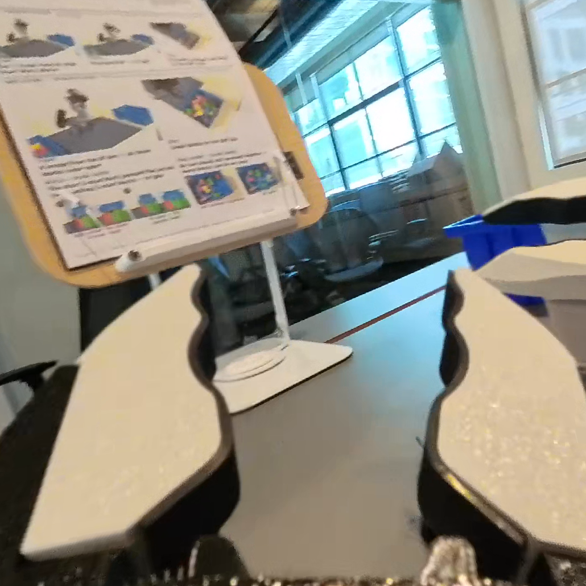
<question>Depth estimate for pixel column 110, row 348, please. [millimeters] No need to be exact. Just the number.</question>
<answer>97</answer>
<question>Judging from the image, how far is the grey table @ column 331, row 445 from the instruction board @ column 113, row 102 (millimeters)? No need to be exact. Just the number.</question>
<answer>431</answer>
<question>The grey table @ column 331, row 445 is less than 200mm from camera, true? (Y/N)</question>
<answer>N.</answer>
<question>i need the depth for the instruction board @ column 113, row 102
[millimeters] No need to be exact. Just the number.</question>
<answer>517</answer>
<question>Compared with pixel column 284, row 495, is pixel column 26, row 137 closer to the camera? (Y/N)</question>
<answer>N.</answer>
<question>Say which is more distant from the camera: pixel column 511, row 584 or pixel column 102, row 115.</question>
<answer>pixel column 102, row 115</answer>
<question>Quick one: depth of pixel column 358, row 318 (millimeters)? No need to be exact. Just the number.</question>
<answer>654</answer>
